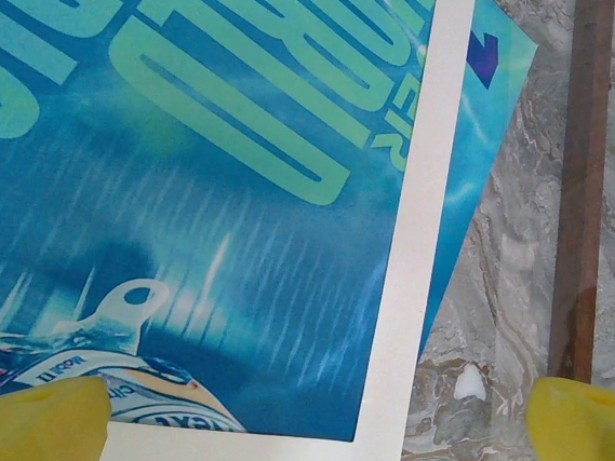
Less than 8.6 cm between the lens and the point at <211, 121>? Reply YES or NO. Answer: NO
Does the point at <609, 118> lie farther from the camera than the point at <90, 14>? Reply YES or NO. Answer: YES
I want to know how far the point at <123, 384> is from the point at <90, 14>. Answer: 13.0 cm
